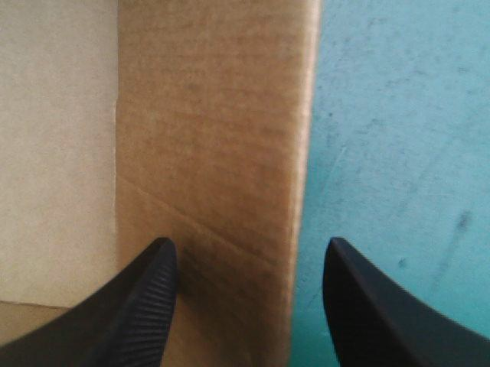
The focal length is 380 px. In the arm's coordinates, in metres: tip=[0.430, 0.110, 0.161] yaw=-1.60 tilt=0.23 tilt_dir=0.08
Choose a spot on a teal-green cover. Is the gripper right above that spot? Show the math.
Teal-green cover: at (398, 115)
Going straight down, the gripper lands at: (248, 265)
Offset right in the picture ≈ 0.072 m
Offset up in the picture ≈ 0.049 m
Picture right, in the arm's axes = (cos(yaw), sin(yaw)) = (cos(-1.60), sin(-1.60)) = (-0.029, -1.000)
Picture up, in the arm's axes = (-sin(yaw), cos(yaw)) = (1.000, -0.029)
Move = offset right × picture right + offset up × picture up = 0.072 × (-0.029, -1.000) + 0.049 × (1.000, -0.029) = (0.047, -0.073) m
Goal = tip + move = (0.430, 0.110) + (0.047, -0.073) = (0.477, 0.037) m
Length of the move = √(0.047² + (-0.073)²) = 0.087 m
Lined up (within 0.02 m)? 0.087 ≥ 0.02, so no
